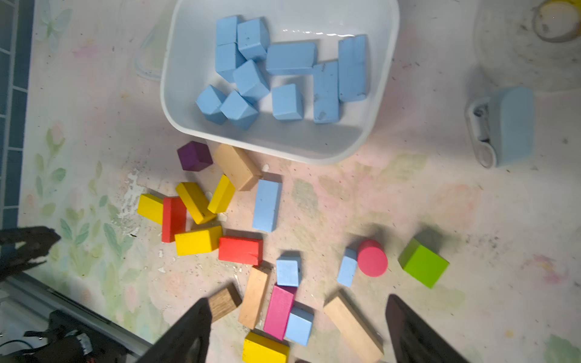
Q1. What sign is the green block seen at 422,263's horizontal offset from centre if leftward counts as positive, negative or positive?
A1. Negative

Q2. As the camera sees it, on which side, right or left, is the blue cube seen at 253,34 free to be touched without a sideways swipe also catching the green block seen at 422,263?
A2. Left

